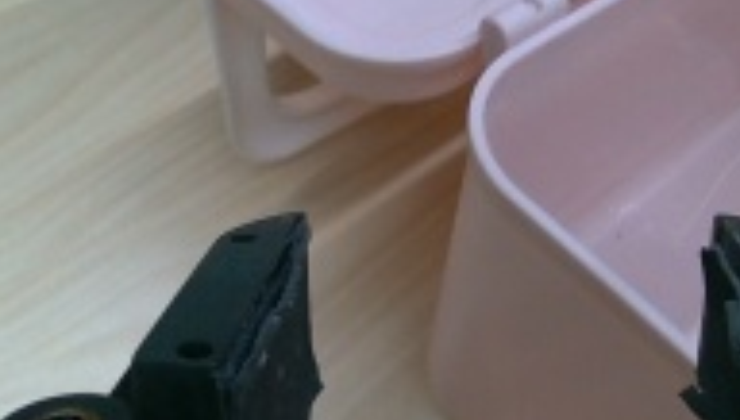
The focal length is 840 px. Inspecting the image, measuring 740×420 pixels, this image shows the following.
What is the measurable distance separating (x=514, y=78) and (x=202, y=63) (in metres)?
0.19

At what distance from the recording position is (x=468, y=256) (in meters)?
0.18

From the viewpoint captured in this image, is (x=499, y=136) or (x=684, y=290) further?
(x=684, y=290)

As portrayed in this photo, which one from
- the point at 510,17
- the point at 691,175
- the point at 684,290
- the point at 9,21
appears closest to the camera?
the point at 510,17

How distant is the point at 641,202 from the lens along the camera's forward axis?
30.8 cm

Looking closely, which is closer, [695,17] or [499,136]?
[499,136]

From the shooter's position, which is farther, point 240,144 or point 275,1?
point 240,144

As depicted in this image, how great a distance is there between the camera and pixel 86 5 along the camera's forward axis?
1.154ft

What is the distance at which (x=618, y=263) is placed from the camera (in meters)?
0.29

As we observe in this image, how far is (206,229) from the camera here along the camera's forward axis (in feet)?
0.97

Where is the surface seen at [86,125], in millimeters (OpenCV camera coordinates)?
(-103, -31, 318)

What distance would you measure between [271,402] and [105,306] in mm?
208

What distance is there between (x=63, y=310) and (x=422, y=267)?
0.12 metres

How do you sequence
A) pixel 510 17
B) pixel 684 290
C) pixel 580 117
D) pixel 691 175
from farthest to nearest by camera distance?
pixel 691 175, pixel 684 290, pixel 580 117, pixel 510 17

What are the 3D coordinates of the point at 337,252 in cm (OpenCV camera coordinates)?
(-1.1, 1.5, 29.2)

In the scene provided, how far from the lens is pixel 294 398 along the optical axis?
93 millimetres

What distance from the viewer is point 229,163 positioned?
1.019 ft

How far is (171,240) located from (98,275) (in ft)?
0.09

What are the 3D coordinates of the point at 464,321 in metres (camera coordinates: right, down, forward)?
(0.024, 0.028, 0.207)

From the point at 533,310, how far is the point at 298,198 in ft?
0.48

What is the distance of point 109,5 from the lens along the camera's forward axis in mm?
352

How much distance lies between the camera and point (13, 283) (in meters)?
0.28

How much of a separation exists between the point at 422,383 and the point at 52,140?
0.526ft
